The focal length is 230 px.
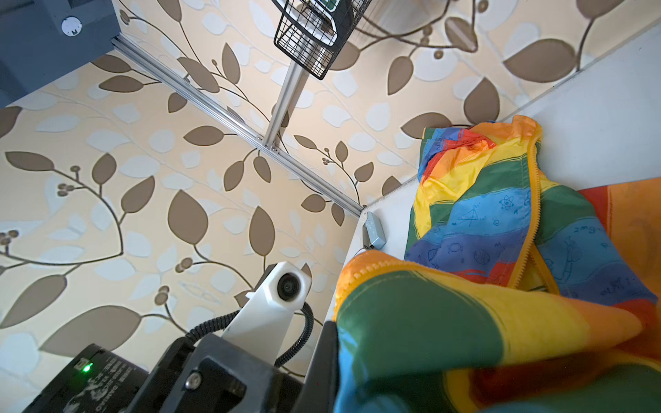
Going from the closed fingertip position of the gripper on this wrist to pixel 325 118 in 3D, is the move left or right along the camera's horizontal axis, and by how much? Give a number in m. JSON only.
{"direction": "left", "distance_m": 0.037}

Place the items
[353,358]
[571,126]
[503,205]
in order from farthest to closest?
[571,126] → [503,205] → [353,358]

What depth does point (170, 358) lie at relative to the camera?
14.0 cm

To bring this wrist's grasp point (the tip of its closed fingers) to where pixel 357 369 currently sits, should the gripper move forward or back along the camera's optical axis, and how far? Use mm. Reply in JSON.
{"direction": "back", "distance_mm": 28}

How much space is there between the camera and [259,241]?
0.733 meters

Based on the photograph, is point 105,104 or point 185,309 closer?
point 185,309

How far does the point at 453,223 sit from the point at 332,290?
54.0 centimetres

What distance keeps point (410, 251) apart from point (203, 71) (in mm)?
765

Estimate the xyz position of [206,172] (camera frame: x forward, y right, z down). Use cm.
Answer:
(72.8, -41.6, -8.5)

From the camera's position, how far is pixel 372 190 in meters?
0.824

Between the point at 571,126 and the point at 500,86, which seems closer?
the point at 571,126

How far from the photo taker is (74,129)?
1.992 ft

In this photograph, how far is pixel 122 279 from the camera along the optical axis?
0.555 metres

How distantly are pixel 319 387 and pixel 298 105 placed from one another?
0.679 meters

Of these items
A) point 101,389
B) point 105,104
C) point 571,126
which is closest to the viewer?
point 101,389

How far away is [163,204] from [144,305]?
0.802ft

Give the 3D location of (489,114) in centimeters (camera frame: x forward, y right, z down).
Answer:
(49.4, 32.2, -17.4)

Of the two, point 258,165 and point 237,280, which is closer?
point 237,280

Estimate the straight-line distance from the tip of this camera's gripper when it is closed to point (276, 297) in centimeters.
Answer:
10.4

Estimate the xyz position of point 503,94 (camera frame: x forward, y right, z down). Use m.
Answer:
(0.458, 0.326, -0.197)

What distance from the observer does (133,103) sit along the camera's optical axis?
69.4 cm

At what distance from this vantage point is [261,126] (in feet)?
2.606

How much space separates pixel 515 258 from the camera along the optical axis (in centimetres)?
26.7

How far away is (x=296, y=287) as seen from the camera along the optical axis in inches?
7.81

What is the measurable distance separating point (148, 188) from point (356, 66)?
24.87 inches

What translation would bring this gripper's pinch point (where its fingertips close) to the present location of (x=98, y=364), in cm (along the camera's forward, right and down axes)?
(7.4, -17.3, 6.1)

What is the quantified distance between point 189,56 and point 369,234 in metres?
0.716
